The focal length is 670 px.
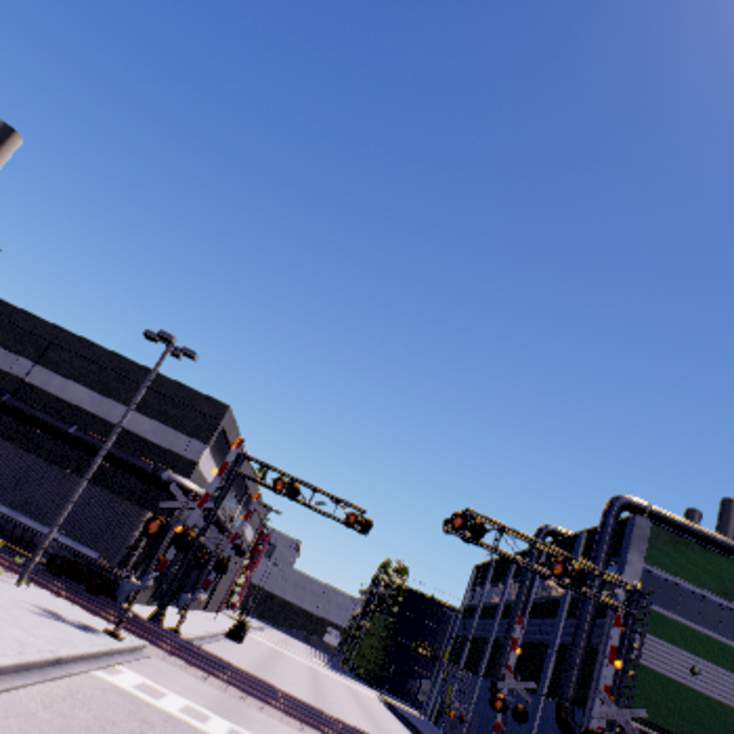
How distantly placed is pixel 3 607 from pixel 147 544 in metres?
16.9

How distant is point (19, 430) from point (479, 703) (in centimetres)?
3977

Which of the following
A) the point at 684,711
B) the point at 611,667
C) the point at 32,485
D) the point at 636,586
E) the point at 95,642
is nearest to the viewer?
the point at 95,642

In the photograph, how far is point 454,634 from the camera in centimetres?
7451

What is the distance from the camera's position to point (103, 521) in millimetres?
32453

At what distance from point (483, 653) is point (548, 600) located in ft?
46.6

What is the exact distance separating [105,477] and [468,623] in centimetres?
4458

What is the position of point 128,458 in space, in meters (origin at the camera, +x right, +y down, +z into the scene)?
(-12.32, 4.34, 36.62)

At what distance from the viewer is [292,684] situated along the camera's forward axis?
140 feet

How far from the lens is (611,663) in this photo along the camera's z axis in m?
25.5

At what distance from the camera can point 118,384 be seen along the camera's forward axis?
39.3 m

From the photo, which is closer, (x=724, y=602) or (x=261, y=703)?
(x=261, y=703)

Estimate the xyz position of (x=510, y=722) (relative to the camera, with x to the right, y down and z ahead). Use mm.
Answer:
(9468, 22388, 47658)

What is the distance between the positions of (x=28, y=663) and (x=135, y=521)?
17.5 meters

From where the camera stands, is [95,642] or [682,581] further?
[682,581]

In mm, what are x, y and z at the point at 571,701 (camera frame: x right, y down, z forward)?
(10399, 16329, 36682)

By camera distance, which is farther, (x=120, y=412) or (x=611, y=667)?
(x=120, y=412)

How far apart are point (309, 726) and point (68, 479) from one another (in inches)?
605

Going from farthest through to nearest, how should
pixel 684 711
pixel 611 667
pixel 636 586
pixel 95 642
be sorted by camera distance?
pixel 684 711 → pixel 636 586 → pixel 611 667 → pixel 95 642

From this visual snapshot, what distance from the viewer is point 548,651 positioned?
147 feet

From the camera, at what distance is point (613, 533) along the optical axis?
1555 inches

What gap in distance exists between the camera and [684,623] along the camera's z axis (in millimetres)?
37571

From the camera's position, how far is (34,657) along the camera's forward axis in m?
15.9
